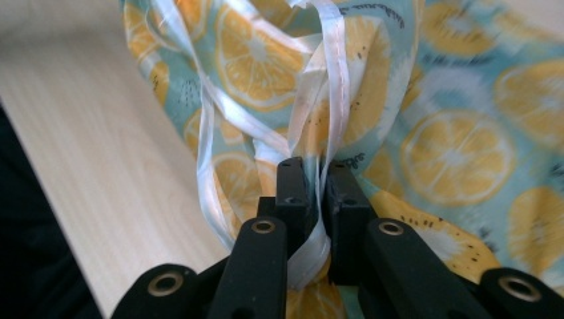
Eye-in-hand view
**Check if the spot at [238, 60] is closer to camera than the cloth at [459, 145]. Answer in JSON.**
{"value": true}

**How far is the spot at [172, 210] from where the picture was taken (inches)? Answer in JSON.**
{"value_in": 7.6}

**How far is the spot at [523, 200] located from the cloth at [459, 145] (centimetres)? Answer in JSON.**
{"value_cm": 4.6}

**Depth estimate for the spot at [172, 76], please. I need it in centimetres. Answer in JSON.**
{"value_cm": 17.6}

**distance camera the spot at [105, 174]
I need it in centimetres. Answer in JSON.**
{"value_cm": 21.4}

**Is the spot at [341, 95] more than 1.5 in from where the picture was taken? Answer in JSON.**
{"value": true}

